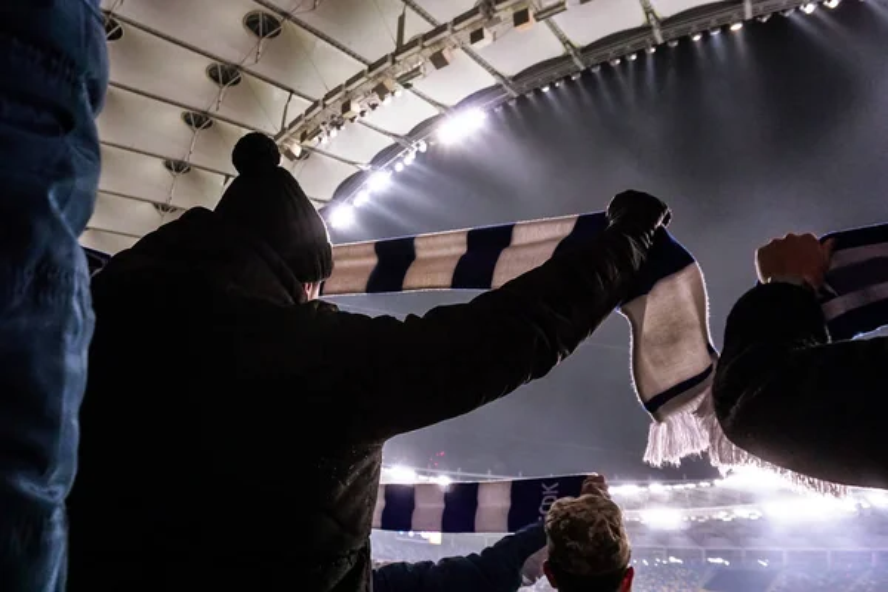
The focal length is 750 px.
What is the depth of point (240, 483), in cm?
115.7
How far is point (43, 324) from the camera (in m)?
0.752
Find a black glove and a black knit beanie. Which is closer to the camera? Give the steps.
Black glove: pixel (638, 212), depth ≈ 150.2 cm
Black knit beanie: pixel (276, 209), depth ≈ 134.5 cm
Compare the depths: 134.5 < 150.2
Closer to the camera: black knit beanie
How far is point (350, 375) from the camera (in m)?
1.113
